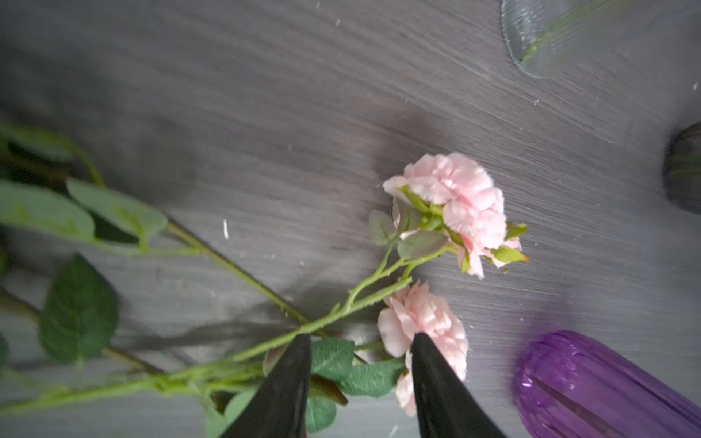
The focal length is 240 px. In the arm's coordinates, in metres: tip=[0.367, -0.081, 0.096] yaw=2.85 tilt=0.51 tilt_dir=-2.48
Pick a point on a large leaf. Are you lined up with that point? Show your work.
Large leaf: pixel (79, 312)
Where the gripper would land: (320, 279)
Offset right in the image ≈ -0.125 m
Offset up in the image ≈ 0.001 m
Image right, in the arm's axes = (cos(yaw), sin(yaw)) = (cos(2.85), sin(2.85)) = (-0.958, 0.287)
Image up, in the arm's axes = (-sin(yaw), cos(yaw)) = (-0.287, -0.958)
Move = offset right * image right + offset up * image up = -0.125 * (-0.958, 0.287) + 0.001 * (-0.287, -0.958) = (0.119, -0.037) m
Goal = tip + move = (0.367, -0.081) + (0.119, -0.037) = (0.486, -0.118) m
Distance to move = sqrt(0.119^2 + (-0.037)^2) = 0.125 m
Lined up (within 0.02 m)? 0.125 >= 0.02, so no
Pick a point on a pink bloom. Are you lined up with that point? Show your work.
Pink bloom: pixel (417, 312)
Where the gripper would land: (320, 279)
Offset right in the image ≈ 0.055 m
Offset up in the image ≈ -0.013 m
Image right, in the arm's axes = (cos(yaw), sin(yaw)) = (cos(2.85), sin(2.85)) = (-0.958, 0.287)
Image up, in the arm's axes = (-sin(yaw), cos(yaw)) = (-0.287, -0.958)
Move = offset right * image right + offset up * image up = 0.055 * (-0.958, 0.287) + (-0.013) * (-0.287, -0.958) = (-0.049, 0.028) m
Goal = tip + move = (0.367, -0.081) + (-0.049, 0.028) = (0.318, -0.053) m
Distance to move = sqrt((-0.049)^2 + 0.028^2) = 0.056 m
Lined up (within 0.02 m)? 0.056 >= 0.02, so no
